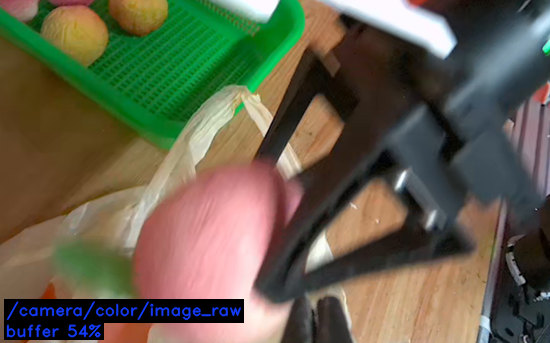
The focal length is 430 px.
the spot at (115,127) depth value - 20.1 in
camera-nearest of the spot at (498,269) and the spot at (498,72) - The spot at (498,72)
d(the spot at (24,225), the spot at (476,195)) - 16.6 in
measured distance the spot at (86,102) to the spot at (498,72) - 18.6 in
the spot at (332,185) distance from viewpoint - 6.4 in
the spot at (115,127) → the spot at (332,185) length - 15.9 in
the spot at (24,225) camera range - 17.6 in
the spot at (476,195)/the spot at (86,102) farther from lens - The spot at (86,102)
